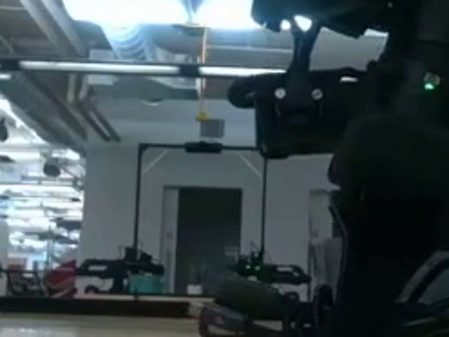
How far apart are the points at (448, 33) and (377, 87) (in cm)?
4.2
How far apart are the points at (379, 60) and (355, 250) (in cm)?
9.7
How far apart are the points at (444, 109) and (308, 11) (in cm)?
8.5
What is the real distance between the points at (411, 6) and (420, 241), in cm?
12.2
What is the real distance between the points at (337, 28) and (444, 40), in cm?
5.5
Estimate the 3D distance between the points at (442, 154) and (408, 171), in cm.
1.4
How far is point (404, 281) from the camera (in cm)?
28.9
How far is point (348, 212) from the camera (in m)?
0.285
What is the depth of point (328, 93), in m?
0.290
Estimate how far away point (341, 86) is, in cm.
30.3
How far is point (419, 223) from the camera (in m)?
0.270
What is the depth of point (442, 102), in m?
0.290
